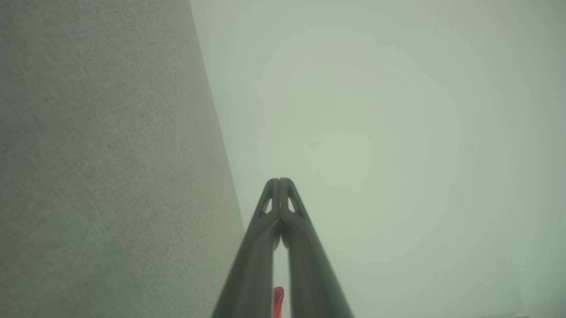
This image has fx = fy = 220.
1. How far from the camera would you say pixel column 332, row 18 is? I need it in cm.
Roughly 49.2 cm
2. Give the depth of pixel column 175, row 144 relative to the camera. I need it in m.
Roughly 0.266 m
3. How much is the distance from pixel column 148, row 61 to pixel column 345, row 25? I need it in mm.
Roughly 455 mm
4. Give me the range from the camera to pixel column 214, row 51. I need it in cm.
Roughly 53.5 cm
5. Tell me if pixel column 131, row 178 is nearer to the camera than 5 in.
No
